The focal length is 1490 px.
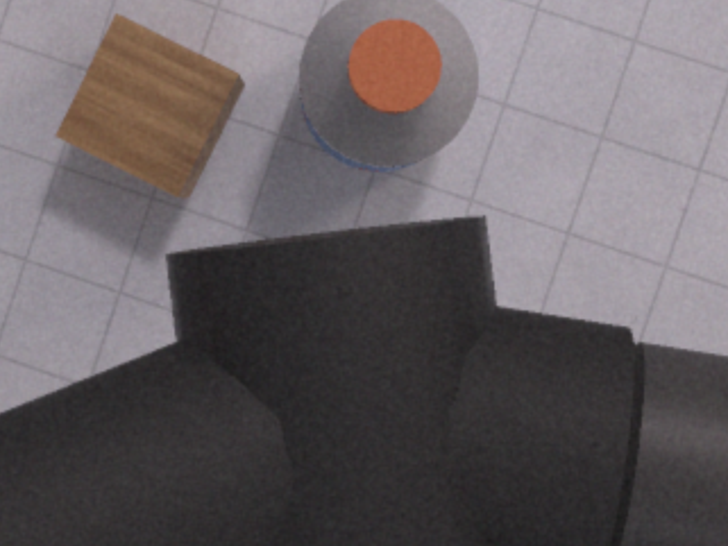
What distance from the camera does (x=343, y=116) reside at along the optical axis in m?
0.509

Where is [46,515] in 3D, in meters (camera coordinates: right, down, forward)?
(-0.074, 0.056, 0.343)

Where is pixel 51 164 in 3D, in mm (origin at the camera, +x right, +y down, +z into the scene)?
(-131, -46, 616)

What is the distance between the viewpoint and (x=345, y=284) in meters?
0.358

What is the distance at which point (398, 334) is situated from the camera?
362 millimetres

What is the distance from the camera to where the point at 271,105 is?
618 mm

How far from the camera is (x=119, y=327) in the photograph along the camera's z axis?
0.620 meters

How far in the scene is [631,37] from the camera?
622mm

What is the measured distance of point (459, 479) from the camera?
368mm

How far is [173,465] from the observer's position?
35.3 cm
